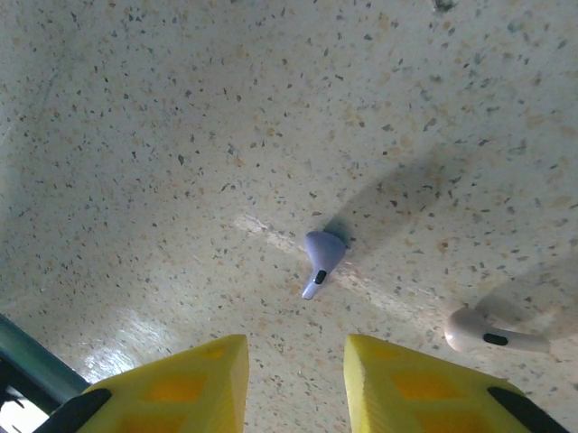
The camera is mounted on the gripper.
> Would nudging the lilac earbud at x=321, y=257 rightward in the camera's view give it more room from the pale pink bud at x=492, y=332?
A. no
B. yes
A
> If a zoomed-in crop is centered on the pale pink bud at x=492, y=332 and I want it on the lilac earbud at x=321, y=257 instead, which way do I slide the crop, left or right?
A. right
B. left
B
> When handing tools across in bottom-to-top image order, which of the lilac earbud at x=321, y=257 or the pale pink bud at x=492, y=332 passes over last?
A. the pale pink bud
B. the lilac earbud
B
